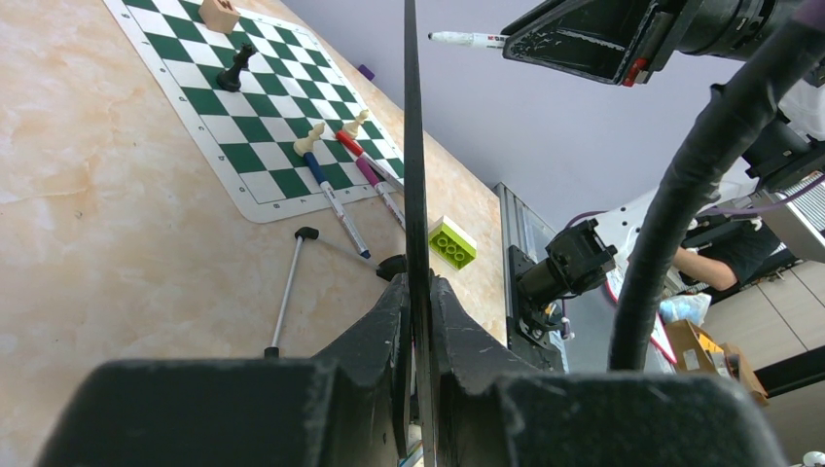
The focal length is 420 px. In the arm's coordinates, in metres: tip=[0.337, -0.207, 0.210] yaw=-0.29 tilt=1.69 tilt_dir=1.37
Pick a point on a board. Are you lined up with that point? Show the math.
Board: pixel (244, 125)
Going straight down, the gripper lands at: (216, 459)
Error right in the picture ≈ -0.089 m (as if seen from straight overhead; perspective puts the point's pixel right of the landing spot)
Error up in the picture ≈ 0.315 m
Picture right, in the arm's axes = (cos(yaw), sin(yaw)) = (cos(-0.29), sin(-0.29)) = (0.958, -0.286)
Picture up, in the arm's axes = (-sin(yaw), cos(yaw)) = (0.286, 0.958)
Move = error right * picture right + error up * picture up = -0.089 * (0.958, -0.286) + 0.315 * (0.286, 0.958) = (0.005, 0.327) m
New position = tip + move = (0.337, -0.207) + (0.005, 0.327) = (0.342, 0.120) m
Length of the move = sqrt(0.005^2 + 0.327^2) = 0.327 m
Lined up (within 0.02 m)? 0.327 >= 0.02, so no
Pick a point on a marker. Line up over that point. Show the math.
Marker: pixel (471, 39)
Going straight down, the gripper lands at: (216, 459)
Error right in the picture ≈ 0.012 m
Error up in the picture ≈ 0.203 m
Picture right, in the arm's axes = (cos(yaw), sin(yaw)) = (cos(-0.29), sin(-0.29)) = (0.958, -0.286)
Picture up, in the arm's axes = (-sin(yaw), cos(yaw)) = (0.286, 0.958)
Move = error right * picture right + error up * picture up = 0.012 * (0.958, -0.286) + 0.203 * (0.286, 0.958) = (0.070, 0.191) m
New position = tip + move = (0.337, -0.207) + (0.070, 0.191) = (0.407, -0.016) m
Length of the move = sqrt(0.070^2 + 0.191^2) = 0.203 m
Lined up before moving (within 0.02 m)? 0.203 >= 0.02, so no
